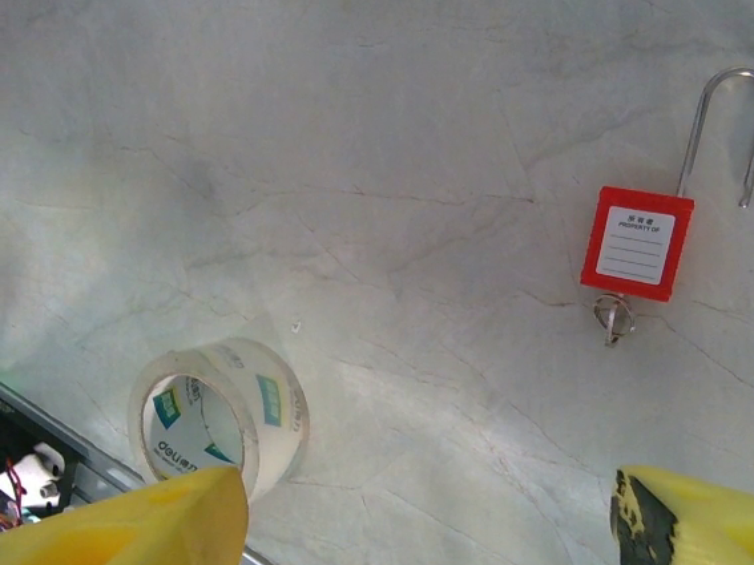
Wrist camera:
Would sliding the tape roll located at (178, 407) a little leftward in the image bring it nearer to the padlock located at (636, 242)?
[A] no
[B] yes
A

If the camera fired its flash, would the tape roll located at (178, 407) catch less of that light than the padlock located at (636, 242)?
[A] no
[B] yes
B

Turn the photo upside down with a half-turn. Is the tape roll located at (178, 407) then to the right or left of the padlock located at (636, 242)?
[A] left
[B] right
B

